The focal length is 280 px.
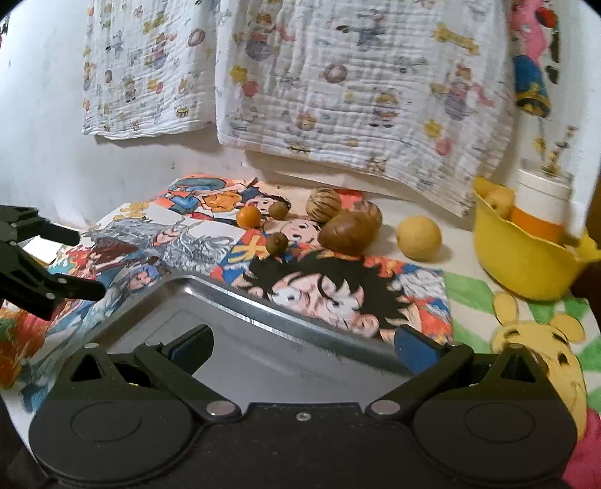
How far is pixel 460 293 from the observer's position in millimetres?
294

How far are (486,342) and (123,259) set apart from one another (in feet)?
1.398

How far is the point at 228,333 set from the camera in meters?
0.237

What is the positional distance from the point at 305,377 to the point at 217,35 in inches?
20.88

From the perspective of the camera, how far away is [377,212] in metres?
0.370

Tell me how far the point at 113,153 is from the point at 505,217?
2.849 ft

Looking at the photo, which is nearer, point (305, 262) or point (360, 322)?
point (360, 322)

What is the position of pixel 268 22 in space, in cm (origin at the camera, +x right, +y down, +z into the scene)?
(-5.4, -36.1, 31.3)

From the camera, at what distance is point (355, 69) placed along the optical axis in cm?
33.5

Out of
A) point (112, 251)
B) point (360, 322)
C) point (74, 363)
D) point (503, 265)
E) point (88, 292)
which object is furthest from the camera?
point (112, 251)

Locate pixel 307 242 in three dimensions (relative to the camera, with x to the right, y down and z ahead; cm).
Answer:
(0.4, -2.3, 37.2)

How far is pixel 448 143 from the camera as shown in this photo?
1.121 ft

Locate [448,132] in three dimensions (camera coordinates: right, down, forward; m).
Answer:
(0.206, -0.182, 0.333)

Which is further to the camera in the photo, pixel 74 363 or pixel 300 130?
pixel 300 130

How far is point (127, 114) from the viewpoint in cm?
49.9

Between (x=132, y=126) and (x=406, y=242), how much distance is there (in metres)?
0.630

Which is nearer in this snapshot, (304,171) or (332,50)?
(332,50)

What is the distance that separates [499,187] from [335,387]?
0.337 m

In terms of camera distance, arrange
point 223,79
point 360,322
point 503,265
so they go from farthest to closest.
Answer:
1. point 223,79
2. point 503,265
3. point 360,322

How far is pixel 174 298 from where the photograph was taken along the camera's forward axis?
268mm

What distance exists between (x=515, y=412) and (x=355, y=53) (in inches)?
17.05

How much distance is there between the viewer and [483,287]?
0.993ft

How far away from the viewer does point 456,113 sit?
314mm
